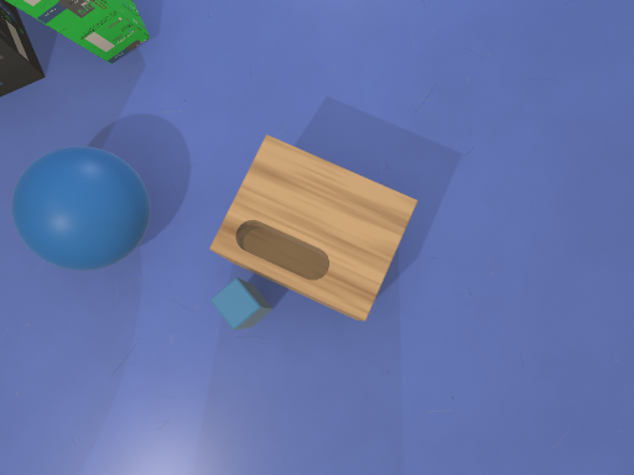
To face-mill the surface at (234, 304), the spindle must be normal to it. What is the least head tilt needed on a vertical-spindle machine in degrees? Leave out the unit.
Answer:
0
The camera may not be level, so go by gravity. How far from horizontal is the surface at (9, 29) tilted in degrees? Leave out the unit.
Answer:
90
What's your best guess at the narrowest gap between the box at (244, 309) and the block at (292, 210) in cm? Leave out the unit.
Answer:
0.7
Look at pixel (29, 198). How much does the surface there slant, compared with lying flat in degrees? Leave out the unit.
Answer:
20
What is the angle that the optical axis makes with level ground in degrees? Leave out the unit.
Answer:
81
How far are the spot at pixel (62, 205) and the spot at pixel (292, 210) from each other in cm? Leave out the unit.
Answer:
10.8
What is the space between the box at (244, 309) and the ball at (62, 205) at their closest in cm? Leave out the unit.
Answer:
5.6
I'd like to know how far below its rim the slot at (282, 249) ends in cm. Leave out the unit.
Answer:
2.2
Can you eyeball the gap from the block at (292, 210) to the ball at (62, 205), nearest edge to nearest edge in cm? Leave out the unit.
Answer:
4.5
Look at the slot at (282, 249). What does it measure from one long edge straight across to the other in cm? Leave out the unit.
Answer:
1.6
